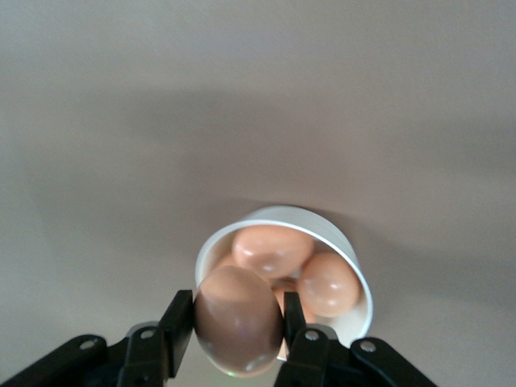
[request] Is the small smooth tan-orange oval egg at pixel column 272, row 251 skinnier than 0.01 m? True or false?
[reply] False
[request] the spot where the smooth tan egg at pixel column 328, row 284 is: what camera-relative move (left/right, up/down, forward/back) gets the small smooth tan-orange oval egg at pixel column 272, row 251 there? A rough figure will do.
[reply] Right 0.04 m, then down 0.02 m, then forward 0.00 m
